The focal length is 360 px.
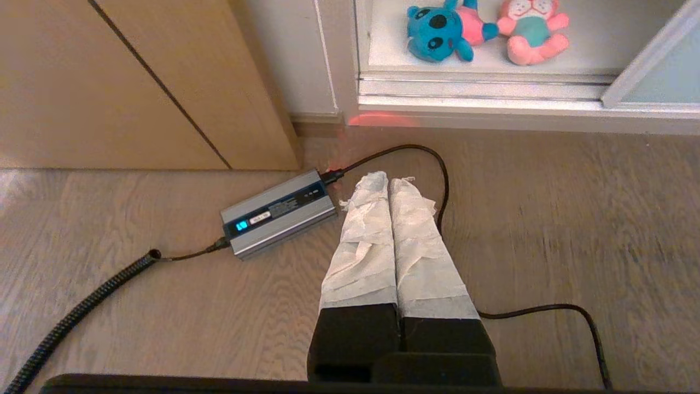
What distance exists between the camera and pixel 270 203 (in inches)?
29.83

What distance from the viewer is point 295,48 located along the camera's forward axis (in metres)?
0.64

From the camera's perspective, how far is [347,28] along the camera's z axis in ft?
2.00

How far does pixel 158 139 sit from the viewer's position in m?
0.71

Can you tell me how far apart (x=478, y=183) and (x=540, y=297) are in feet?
0.87

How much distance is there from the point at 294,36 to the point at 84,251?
2.200 ft

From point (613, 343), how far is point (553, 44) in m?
0.60

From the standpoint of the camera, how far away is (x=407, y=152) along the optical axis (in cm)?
84.0

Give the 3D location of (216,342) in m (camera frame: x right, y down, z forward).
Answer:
(-0.265, 0.283, 0.713)

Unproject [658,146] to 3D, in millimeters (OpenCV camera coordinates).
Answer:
(708, -126, 808)

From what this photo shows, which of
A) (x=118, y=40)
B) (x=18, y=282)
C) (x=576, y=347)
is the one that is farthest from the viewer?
(x=18, y=282)

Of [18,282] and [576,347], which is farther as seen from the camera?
[18,282]

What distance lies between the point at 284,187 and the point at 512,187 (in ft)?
1.65

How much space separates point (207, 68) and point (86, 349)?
63.3 centimetres

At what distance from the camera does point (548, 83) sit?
799 mm

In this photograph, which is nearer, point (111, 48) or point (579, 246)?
point (111, 48)

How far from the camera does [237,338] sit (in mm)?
713

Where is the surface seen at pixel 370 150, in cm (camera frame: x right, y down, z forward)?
(5.1, -12.1, 84.9)

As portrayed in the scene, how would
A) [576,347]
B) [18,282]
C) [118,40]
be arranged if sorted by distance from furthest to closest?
[18,282]
[576,347]
[118,40]

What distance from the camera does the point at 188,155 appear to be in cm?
76.9

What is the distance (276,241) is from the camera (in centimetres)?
75.1

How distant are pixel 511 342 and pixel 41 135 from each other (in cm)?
100.9
